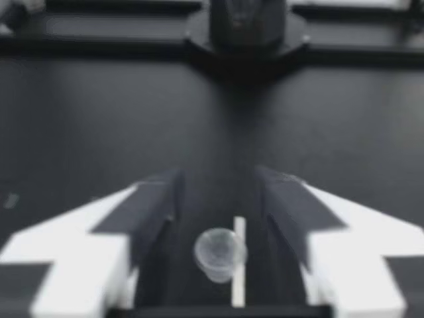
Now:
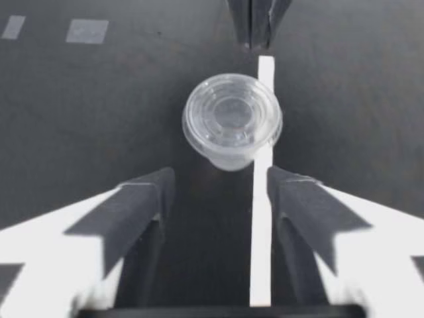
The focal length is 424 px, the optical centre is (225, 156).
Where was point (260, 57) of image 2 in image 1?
[236, 218]
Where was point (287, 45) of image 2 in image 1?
[252, 211]
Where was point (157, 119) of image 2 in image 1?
[178, 255]
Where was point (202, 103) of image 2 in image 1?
[204, 244]
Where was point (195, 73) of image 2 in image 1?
[200, 228]
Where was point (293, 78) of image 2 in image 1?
[255, 230]
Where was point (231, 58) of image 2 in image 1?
[220, 219]
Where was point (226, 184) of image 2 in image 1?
[217, 290]
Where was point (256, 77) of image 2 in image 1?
[234, 230]
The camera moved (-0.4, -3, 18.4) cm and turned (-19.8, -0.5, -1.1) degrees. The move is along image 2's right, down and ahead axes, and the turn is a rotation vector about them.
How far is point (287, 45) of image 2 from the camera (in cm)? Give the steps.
In image 1: (252, 211)
Lens distortion: small
Without the rotation = (252, 211) rotated by (19.8, 0.5, 1.1) degrees = (257, 63)
Shift in x = 257 - 287 = -30 px
Pixels from centre = 257 - 225 = 32 px
Depth = (focal length × move right - pixels from centre × move ahead) / shift = (424 × (-0.4) - 32 × 18.4) / (-30) = (-169.6 - 588.8) / (-30) = -758.4 / (-30) = 25.3 cm
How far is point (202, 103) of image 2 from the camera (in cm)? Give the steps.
In image 1: (204, 244)
Lens distortion: small
Without the rotation = (204, 244) rotated by (19.8, 0.5, 1.1) degrees = (208, 95)
Shift in y = 95 - 103 = -8 px, too small to triangulate
Depth by eye ≈ 19.4 cm
